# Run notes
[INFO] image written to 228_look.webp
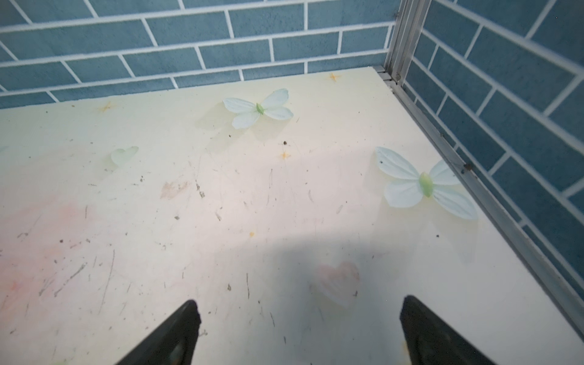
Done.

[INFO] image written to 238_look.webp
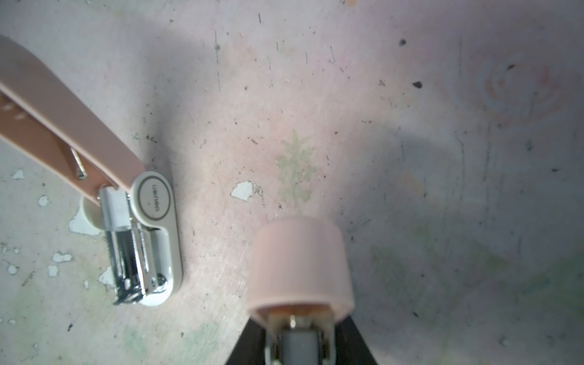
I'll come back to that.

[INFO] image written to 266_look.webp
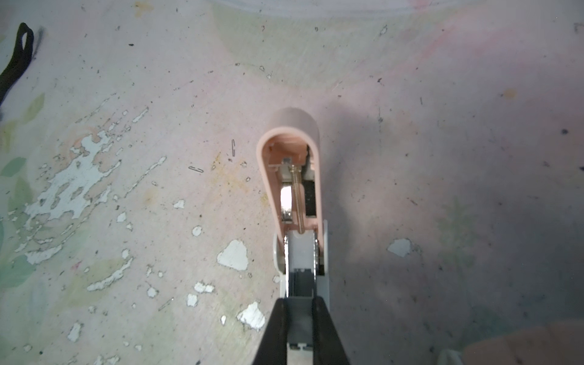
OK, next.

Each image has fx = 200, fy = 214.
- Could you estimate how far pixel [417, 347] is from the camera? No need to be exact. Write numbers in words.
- Eleven centimetres
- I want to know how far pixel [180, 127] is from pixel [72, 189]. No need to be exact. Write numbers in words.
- Ten centimetres
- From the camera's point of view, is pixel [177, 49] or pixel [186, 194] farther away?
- Pixel [177, 49]
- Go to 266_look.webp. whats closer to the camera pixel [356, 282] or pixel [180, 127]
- Pixel [356, 282]
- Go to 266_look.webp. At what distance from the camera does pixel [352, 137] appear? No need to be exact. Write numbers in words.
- Thirteen centimetres
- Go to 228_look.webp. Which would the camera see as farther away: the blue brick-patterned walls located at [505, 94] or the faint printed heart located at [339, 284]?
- The blue brick-patterned walls
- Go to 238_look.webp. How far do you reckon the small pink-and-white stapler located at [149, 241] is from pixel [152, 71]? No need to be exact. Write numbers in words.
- Nine centimetres
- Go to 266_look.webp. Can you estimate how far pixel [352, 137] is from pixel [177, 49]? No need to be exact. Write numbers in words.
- Sixteen centimetres
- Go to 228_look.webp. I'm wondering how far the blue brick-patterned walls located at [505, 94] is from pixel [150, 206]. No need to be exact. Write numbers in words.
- Forty-one centimetres
